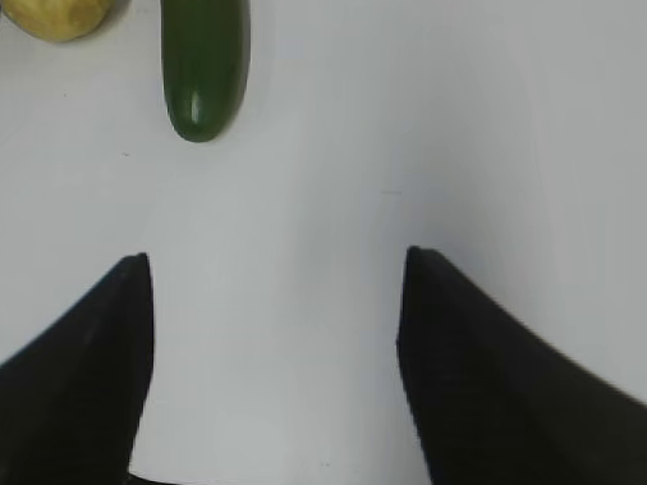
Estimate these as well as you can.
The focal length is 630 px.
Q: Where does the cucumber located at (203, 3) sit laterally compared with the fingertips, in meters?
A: 0.035 left
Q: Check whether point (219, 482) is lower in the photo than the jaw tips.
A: yes
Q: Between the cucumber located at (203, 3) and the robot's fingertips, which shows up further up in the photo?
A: the cucumber located at (203, 3)
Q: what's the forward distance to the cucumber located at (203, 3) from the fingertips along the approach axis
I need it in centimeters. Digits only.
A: 25.6
